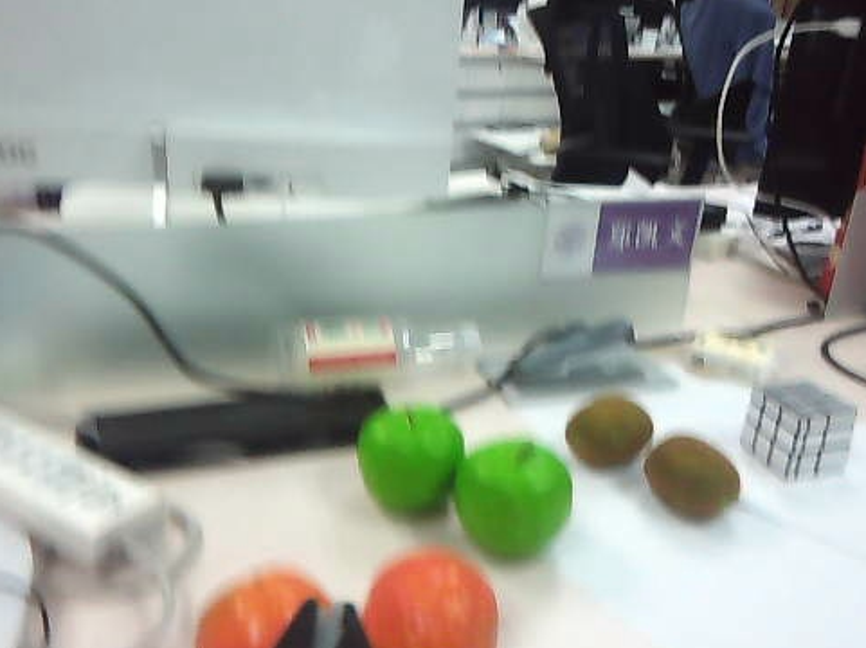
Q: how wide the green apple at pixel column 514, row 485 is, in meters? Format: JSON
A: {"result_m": 0.076}
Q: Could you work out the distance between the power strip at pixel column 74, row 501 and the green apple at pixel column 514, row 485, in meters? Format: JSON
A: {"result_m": 0.284}
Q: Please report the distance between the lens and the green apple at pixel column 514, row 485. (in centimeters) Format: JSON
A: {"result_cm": 52.9}
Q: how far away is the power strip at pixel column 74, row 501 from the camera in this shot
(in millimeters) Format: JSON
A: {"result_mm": 530}
